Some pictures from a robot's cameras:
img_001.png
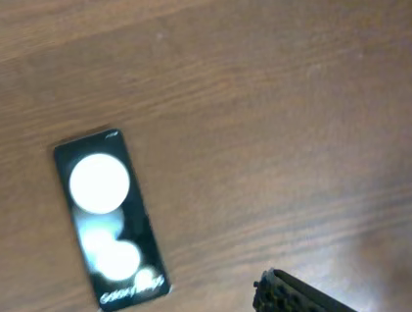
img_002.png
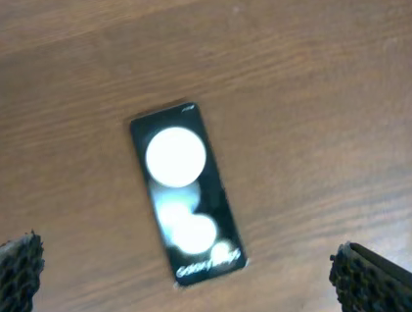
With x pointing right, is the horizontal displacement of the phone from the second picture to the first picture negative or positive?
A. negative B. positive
A
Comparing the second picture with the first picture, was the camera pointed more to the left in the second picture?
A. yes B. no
A
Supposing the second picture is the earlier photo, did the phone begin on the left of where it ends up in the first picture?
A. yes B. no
B
